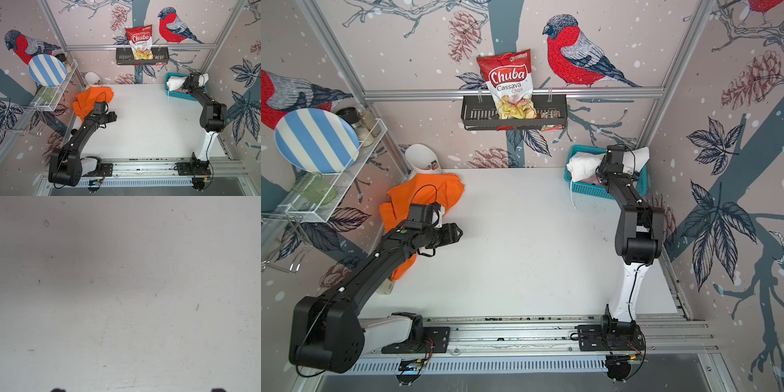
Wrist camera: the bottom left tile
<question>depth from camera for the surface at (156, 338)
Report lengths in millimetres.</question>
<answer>The estimated depth of the surface at (156, 338) from the camera is 214mm.</answer>
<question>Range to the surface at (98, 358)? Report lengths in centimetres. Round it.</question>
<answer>The surface at (98, 358) is at a depth of 20cm.</answer>
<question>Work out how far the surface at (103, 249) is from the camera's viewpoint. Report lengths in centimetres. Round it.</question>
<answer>The camera is separated from the surface at (103, 249) by 20cm.</answer>
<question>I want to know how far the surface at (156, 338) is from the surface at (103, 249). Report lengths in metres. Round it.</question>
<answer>Taking depth into account, the surface at (156, 338) and the surface at (103, 249) are 0.10m apart.</answer>
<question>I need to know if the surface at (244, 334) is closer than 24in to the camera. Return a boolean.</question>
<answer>True</answer>
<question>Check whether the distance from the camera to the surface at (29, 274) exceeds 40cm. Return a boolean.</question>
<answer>False</answer>
